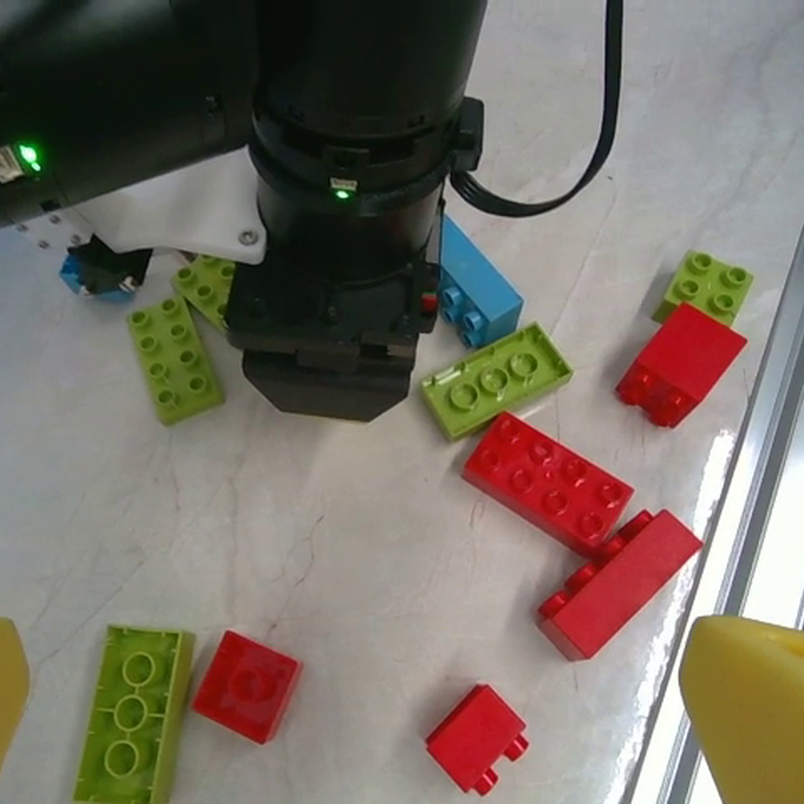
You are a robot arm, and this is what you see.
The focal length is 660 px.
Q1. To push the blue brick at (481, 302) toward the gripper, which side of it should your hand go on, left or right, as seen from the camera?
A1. right

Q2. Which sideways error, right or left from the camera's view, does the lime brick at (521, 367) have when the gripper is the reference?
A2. right

